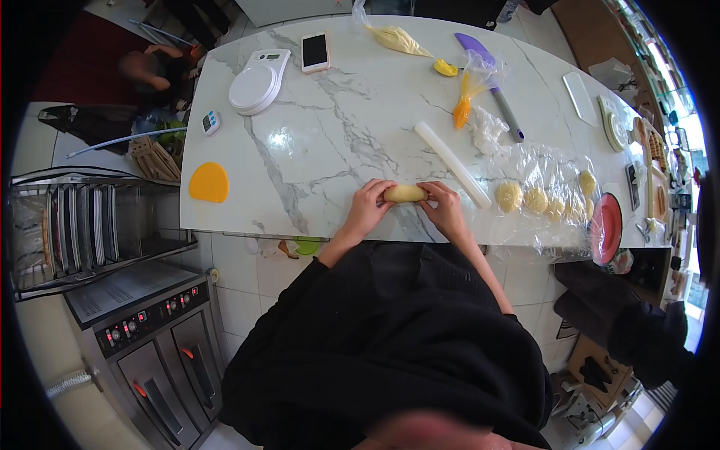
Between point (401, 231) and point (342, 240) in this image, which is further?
point (401, 231)

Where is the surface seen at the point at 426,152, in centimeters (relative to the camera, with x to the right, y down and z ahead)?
(13.7, -16.1, 44.9)

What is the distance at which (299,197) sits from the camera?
1.599 feet

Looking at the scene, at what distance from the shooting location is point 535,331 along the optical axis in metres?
1.279

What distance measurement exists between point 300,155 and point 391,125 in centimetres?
20.7

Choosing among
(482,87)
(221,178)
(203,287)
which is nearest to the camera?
(482,87)

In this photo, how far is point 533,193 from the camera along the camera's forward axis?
399 mm

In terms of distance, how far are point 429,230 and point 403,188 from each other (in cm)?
10.6

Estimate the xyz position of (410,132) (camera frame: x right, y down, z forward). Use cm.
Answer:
(10.5, -20.3, 44.9)

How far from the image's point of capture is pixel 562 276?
1.099 meters

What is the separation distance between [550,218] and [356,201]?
0.438m

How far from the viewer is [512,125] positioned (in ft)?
1.340

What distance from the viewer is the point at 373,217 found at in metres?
0.417

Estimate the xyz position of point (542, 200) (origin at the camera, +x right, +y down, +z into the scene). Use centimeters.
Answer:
(40.3, -6.4, 39.6)

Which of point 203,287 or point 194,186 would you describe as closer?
point 194,186

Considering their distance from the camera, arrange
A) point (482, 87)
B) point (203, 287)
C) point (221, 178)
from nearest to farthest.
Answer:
point (482, 87)
point (221, 178)
point (203, 287)

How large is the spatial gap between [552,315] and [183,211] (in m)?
2.215

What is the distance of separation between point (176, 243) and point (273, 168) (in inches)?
61.60

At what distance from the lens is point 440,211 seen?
0.401 metres

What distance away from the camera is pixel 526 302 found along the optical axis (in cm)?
126.6

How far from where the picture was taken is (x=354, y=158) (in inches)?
18.41

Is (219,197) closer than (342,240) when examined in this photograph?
No

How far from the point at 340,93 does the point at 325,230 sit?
309 mm
